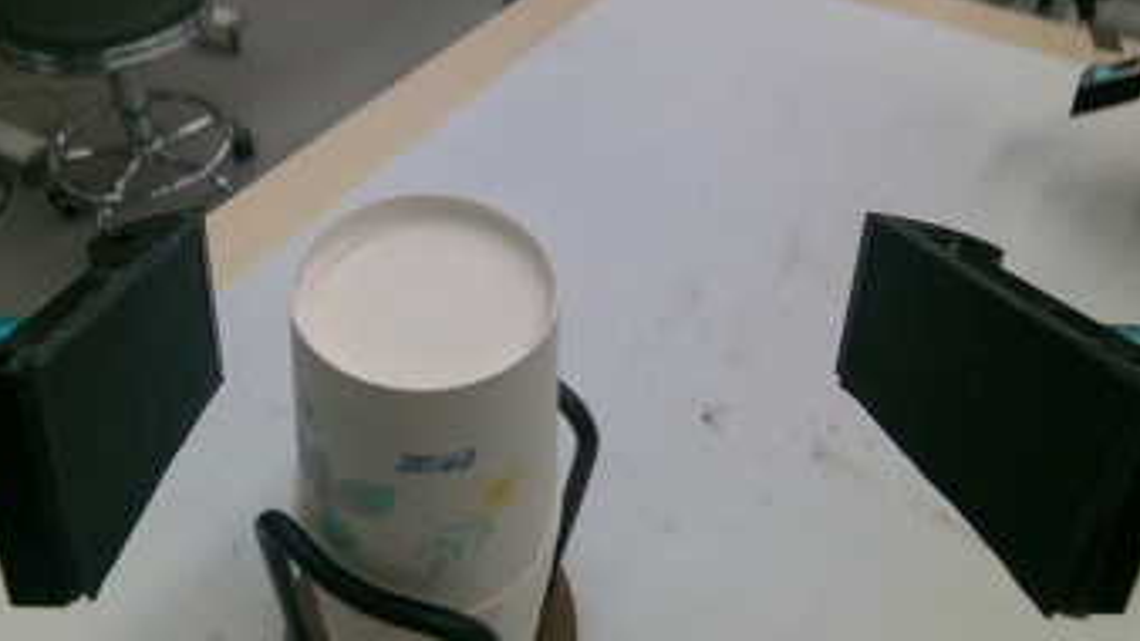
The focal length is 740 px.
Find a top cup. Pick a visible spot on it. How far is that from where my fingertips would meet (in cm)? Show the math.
Where the fingertips would meet: at (525, 284), depth ≈ 11.4 cm
Top cup: at (426, 339), depth ≈ 13.4 cm
Ahead = object depth − fingertip depth = 13.4 − 11.4 = 2.0 cm
Right of the fingertips ≈ -1.6 cm
Down from the fingertips ≈ 1.1 cm
Distance = √(ahead² + right² + down²) = √(2.0² + (-1.6)² + 1.1²) = 2.8 cm
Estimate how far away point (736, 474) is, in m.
0.325
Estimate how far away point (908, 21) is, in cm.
63.1
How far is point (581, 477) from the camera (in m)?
0.216
